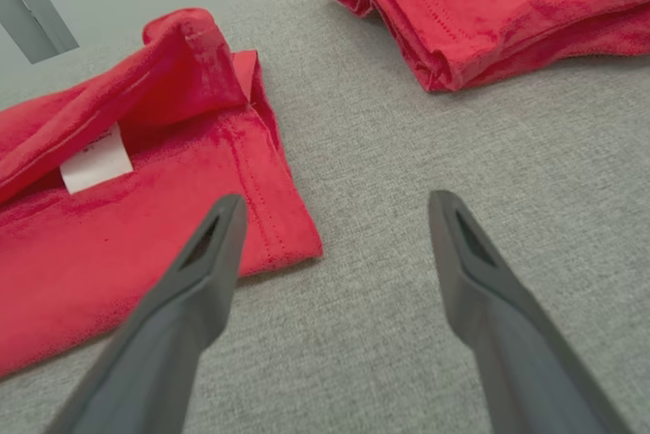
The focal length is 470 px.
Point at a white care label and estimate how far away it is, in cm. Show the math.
Pixel: (100, 162)
Opposite edges: (61, 170), (123, 147)
Apparent size = sqrt((123 - 61)^2 + (170 - 147)^2) = 66 px
True size: about 2.7 cm
Depth = focal length * true size / apparent size = 470 * 2.7 / 66 = 19.2 cm
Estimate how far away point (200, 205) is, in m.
0.175
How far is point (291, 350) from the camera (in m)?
0.139
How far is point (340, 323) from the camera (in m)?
0.141
